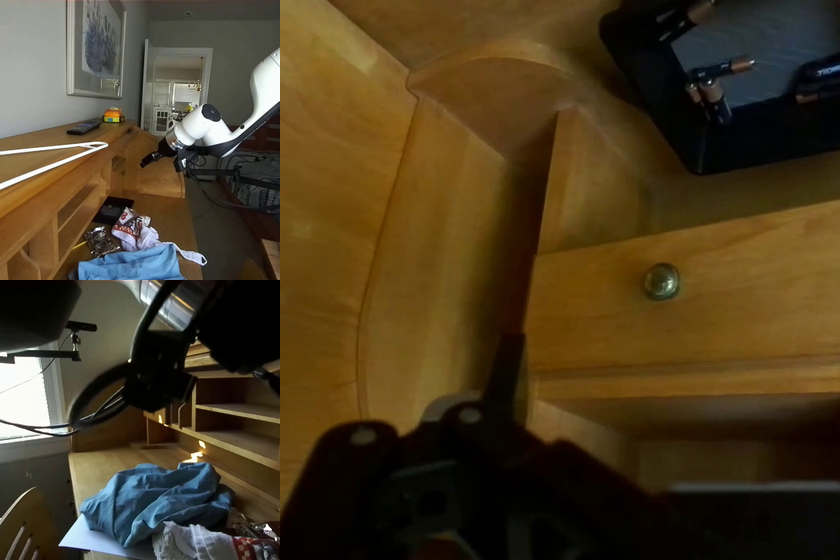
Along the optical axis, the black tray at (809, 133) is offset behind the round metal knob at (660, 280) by 0.11 metres.
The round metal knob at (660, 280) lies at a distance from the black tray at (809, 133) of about 0.20 metres.
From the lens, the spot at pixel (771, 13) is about 0.37 metres away.
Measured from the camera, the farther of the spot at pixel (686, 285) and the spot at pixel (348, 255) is the spot at pixel (348, 255).
